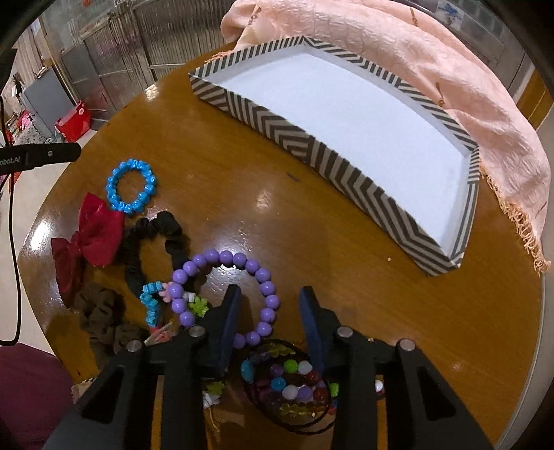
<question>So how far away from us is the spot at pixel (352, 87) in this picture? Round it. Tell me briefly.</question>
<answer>Close to 23 cm.</answer>
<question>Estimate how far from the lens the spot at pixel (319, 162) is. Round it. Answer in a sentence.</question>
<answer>It's 16 cm away.</answer>
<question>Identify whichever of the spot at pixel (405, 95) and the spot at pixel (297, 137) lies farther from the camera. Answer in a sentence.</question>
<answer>The spot at pixel (405, 95) is farther.</answer>
